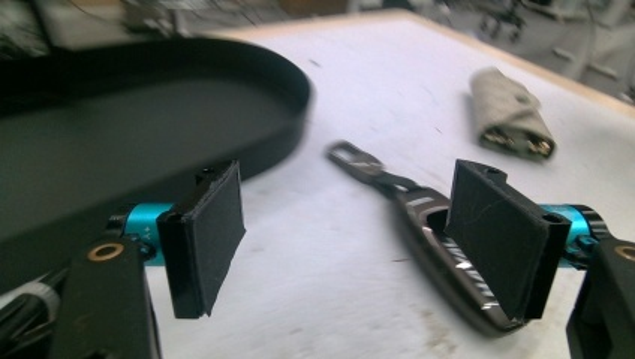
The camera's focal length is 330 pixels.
the beige pouch width estimate (centimeters):
5.1
the beige pouch z-depth (centimeters):
26.6
